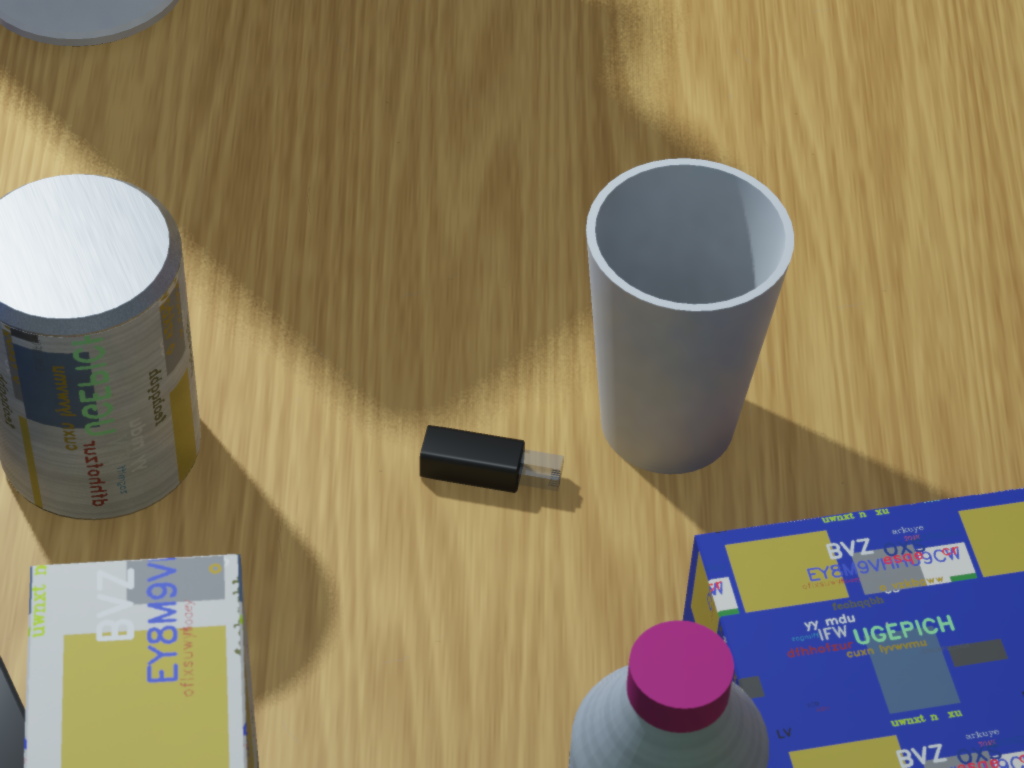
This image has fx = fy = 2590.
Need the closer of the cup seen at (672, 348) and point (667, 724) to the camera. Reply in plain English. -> The cup seen at (672, 348) and point (667, 724) differ in depth, and the closer of them is point (667, 724).
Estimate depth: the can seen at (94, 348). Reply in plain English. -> From the viewpoint of this photo, the can seen at (94, 348) is 860mm away.
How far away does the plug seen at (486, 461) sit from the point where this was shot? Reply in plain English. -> The camera sees the plug seen at (486, 461) at a depth of 940mm.
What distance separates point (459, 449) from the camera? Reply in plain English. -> The camera depth at point (459, 449) is 943mm.
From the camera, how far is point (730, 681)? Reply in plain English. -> The distance from the camera to point (730, 681) is 735mm.
